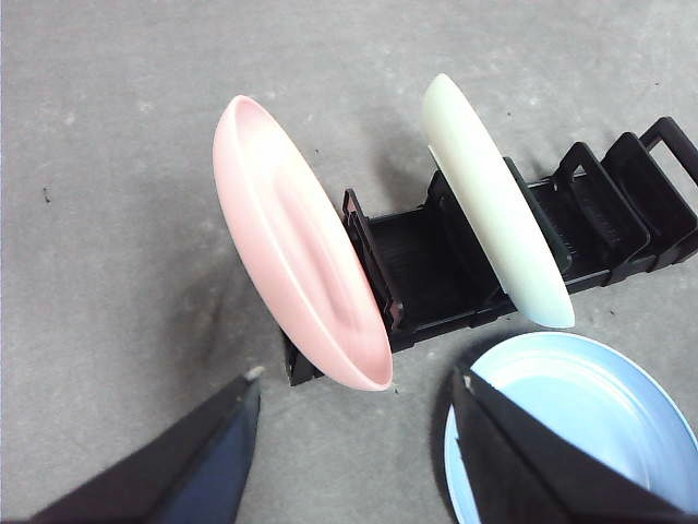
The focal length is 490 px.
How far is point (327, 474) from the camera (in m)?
0.346
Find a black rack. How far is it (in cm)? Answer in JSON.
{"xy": [614, 218], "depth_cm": 43.2}
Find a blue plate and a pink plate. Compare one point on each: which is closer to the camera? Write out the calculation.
Blue plate: pixel (568, 379), depth ≈ 40.6 cm
Pink plate: pixel (269, 242), depth ≈ 22.1 cm
Comparison: 22.1 < 40.6
Closer: pink plate
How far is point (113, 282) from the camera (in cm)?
38.6
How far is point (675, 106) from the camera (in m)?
0.606
